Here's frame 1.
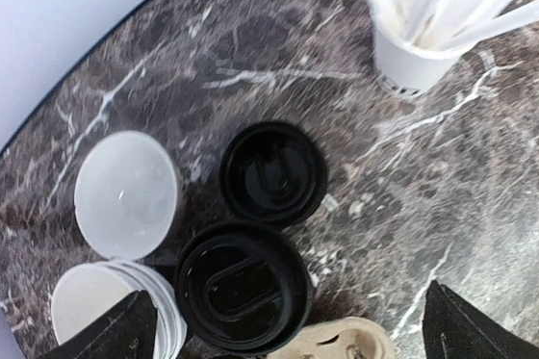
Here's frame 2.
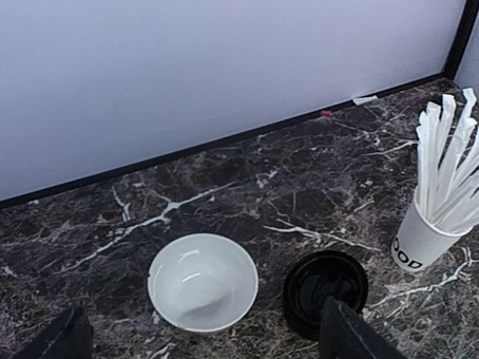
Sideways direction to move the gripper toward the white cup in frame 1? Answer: left
